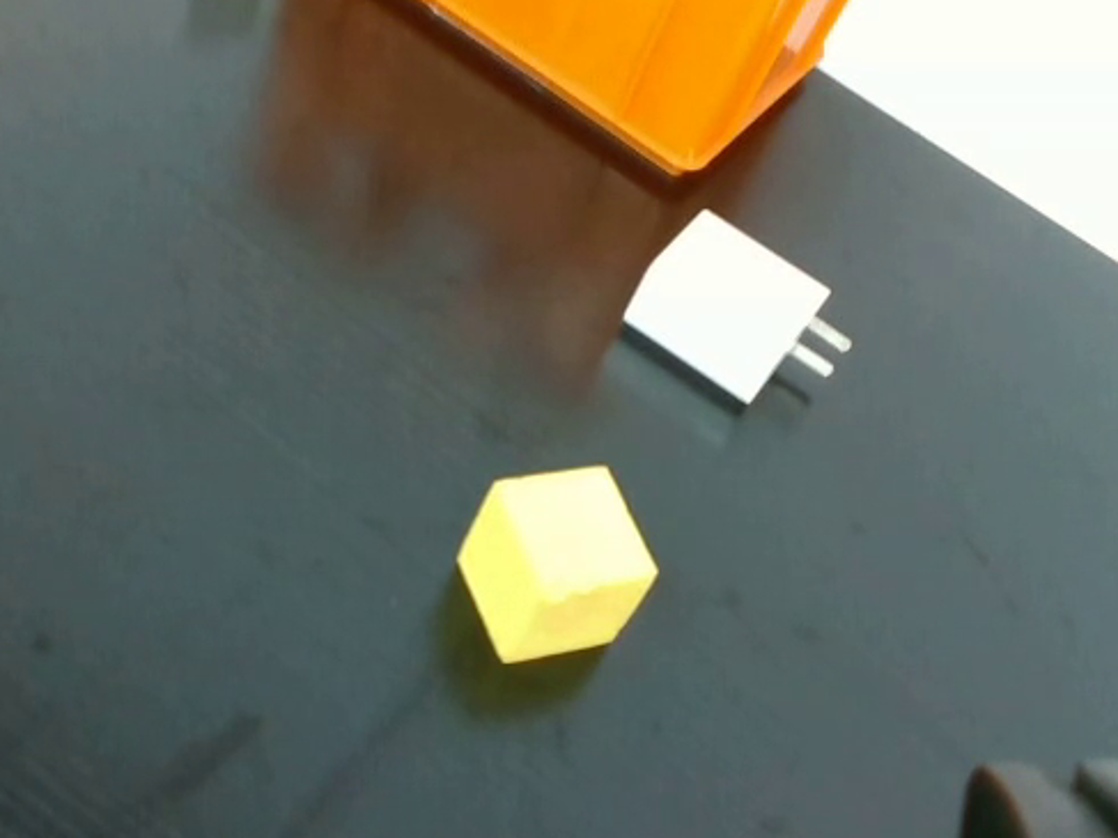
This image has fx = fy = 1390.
Question: will need to grip the yellow cube near (x=556, y=565), how wide is it
(Unit: cm)
Answer: roughly 4.9 cm

Question: How far is the yellow cube near (x=556, y=565) from me, looking through this camera? (Unit: cm)
Answer: roughly 35.5 cm

